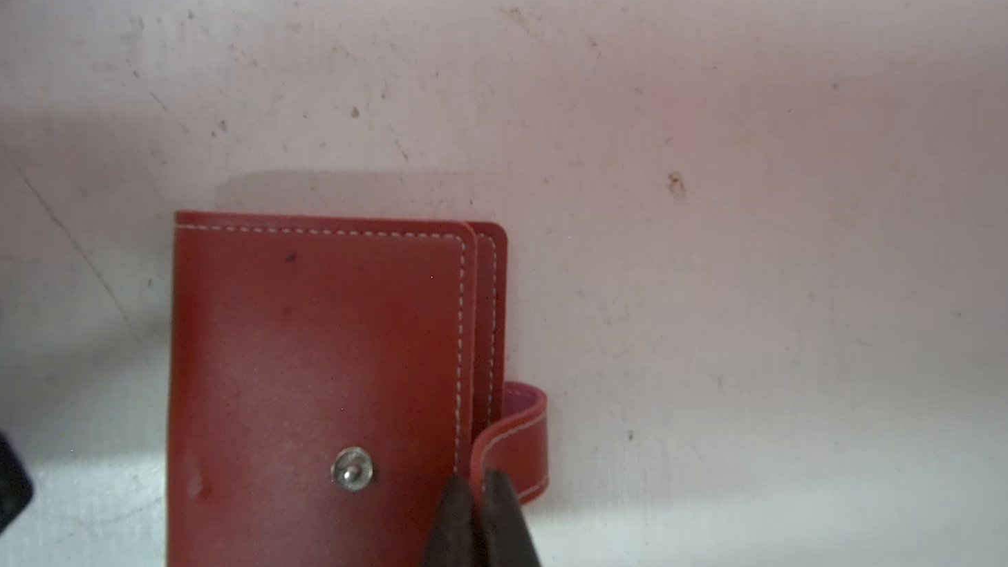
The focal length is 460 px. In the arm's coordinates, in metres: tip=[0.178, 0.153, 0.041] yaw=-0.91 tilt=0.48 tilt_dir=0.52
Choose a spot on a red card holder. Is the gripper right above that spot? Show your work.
Red card holder: at (341, 320)
Where the gripper would land: (455, 432)
Offset right in the picture ≈ -0.026 m
Offset up in the picture ≈ 0.033 m
Picture right, in the arm's axes = (cos(yaw), sin(yaw)) = (cos(-0.91), sin(-0.91)) = (0.614, -0.790)
Picture up, in the arm's axes = (-sin(yaw), cos(yaw)) = (0.790, 0.614)
Move = offset right * picture right + offset up * picture up = -0.026 * (0.614, -0.790) + 0.033 * (0.790, 0.614) = (0.010, 0.041) m
Target = tip + move = (0.178, 0.153) + (0.010, 0.041) = (0.188, 0.194) m
Length of the move = sqrt(0.010^2 + 0.041^2) = 0.042 m
Lined up (within 0.02 m)? 0.042 >= 0.02, so no
